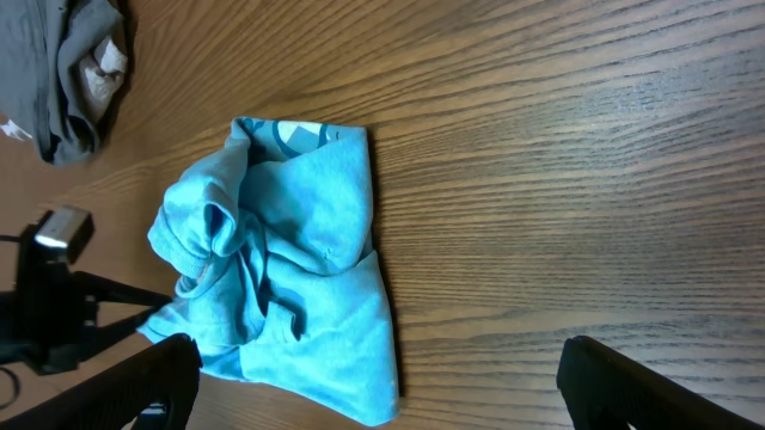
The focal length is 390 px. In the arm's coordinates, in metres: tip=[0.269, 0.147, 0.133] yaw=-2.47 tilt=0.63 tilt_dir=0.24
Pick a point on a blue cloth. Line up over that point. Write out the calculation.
Blue cloth: pixel (261, 231)
Spot straight below the gripper: (524, 240)
Gap right in the picture ≈ -0.175 m
Gap up in the picture ≈ -0.011 m, after correcting for the viewing angle (in raw pixels, the point is above the landing spot)
Picture right, in the arm's axes = (cos(yaw), sin(yaw)) = (cos(-2.47), sin(-2.47)) = (-0.783, -0.622)
Picture up, in the arm's axes = (-sin(yaw), cos(yaw)) = (0.622, -0.783)
Move = gap right × picture right + gap up × picture up = -0.175 × (-0.783, -0.622) + (-0.011) × (0.622, -0.783) = (0.130, 0.117) m
Goal = tip + move = (0.269, 0.147) + (0.130, 0.117) = (0.399, 0.264) m
Distance to move = √(0.130² + 0.117²) = 0.175 m
Already lined up (within 0.02 m)? 0.175 ≥ 0.02, so no
